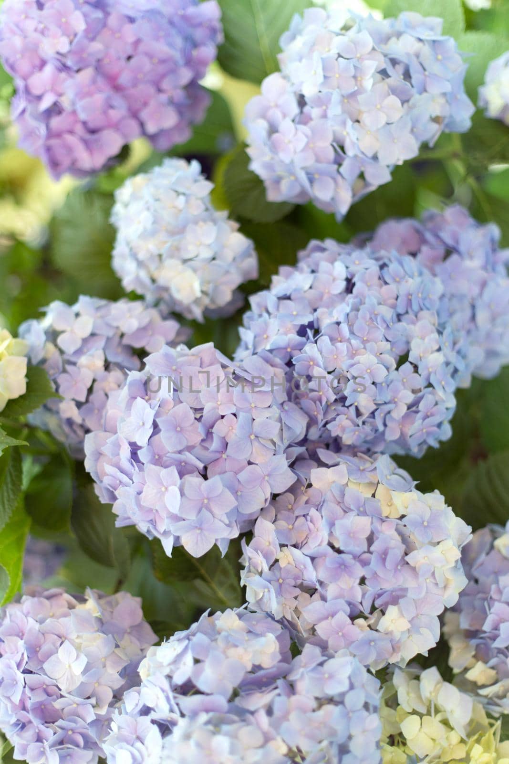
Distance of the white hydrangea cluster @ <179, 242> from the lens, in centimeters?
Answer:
around 77.6 centimeters
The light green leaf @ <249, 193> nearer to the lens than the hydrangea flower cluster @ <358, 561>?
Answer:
no
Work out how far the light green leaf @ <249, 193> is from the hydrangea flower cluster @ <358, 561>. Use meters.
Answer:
around 0.324 meters
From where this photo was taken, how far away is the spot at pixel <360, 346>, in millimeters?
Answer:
around 697 millimeters
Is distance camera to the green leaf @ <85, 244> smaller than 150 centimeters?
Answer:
yes
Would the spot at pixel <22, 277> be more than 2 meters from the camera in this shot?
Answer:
no
